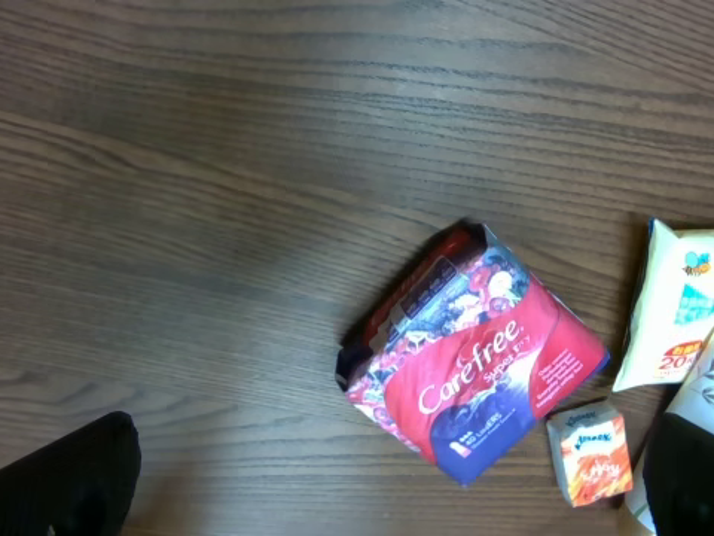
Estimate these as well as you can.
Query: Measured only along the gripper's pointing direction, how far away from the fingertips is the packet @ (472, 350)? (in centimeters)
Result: 15.7 centimeters
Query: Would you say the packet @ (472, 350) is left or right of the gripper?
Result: right
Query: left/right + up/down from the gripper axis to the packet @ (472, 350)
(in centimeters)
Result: right 5.1 centimeters / down 9.1 centimeters
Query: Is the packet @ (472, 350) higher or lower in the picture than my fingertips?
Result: higher
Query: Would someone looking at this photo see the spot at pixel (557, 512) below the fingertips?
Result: yes
